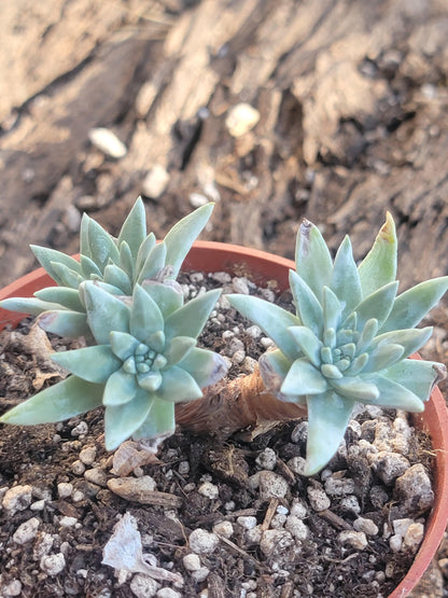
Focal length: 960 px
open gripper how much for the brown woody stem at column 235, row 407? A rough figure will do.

1cm

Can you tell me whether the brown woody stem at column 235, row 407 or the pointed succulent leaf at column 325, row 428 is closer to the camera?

the pointed succulent leaf

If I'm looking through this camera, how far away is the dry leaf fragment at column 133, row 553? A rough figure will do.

20cm

